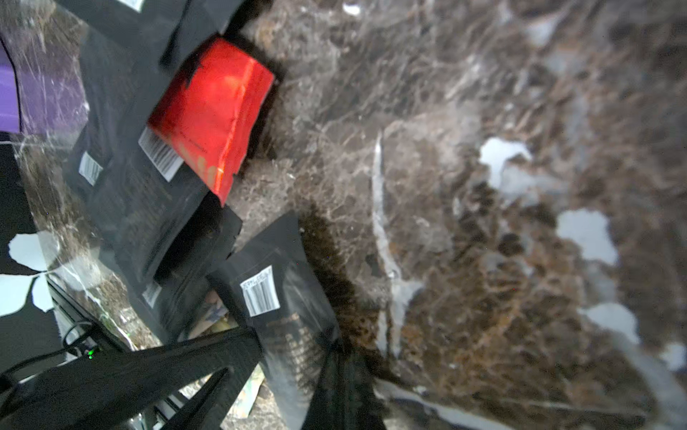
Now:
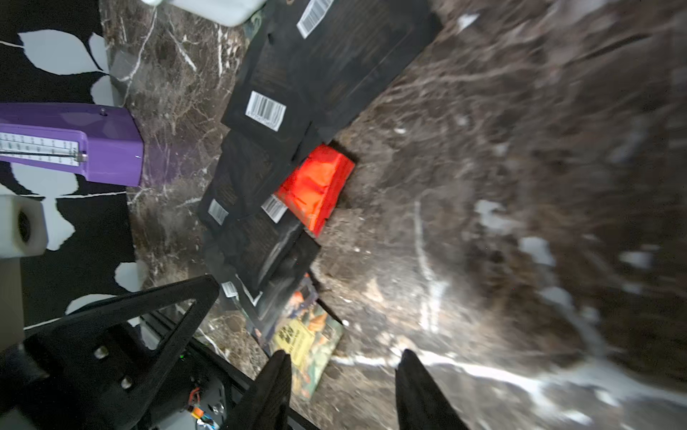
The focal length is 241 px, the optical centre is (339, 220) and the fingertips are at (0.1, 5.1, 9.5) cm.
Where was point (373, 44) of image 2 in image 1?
out of view
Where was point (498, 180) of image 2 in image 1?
[529, 98]
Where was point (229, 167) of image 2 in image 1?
[91, 90]
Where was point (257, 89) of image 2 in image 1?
out of view
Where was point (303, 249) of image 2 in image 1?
[220, 224]
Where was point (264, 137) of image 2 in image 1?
[120, 23]
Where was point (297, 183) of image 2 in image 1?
[189, 114]
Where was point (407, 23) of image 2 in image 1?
out of view
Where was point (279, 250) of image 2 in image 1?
[175, 224]
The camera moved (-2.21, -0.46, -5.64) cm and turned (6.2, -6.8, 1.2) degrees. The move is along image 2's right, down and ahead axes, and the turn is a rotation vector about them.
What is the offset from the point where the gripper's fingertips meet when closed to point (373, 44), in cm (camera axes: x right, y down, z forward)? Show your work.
Same point in image 1: out of view, so can't triangulate
Depth ≈ 12.5 cm
Right of the camera ≈ 1.7 cm
Down from the camera ≈ -8.5 cm
Offset = (right, down, depth) − fingertips = (1.7, -8.5, 12.5) − (0.1, 5.1, 9.5) = (1.6, -13.6, 3.0) cm
Would the fingertips close on that exact spot? no
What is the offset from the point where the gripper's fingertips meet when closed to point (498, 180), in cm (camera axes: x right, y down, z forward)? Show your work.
Same point in image 1: (529, 98)
Lens distortion: small
Without the rotation = (529, 98) rotated by (-6.2, 6.8, -1.2) degrees = (566, 114)
Shift in x = 566 − 498 = 68 px
Pixels from centre = 566 − 339 = 227 px
Depth = (focal length × move right − pixels from centre × move ahead) / shift = (241 × (-2.21) − 227 × (-5.64)) / 68 = (-532.61 − (-1280.28)) / 68 = 747.67 / 68 = 11.0 cm
Right of the camera = (x − centre x) × depth / focal length = (498 − 339) × 11.0 / 241 = 7.3 cm
Down from the camera = (y − centre y) × depth / focal length = (180 − 220) × 11.0 / 241 = -1.8 cm
Offset = (right, down, depth) − fingertips = (7.3, -1.8, 11.0) − (0.1, 5.1, 9.5) = (7.2, -6.9, 1.5) cm
Would the fingertips close on that exact spot? no
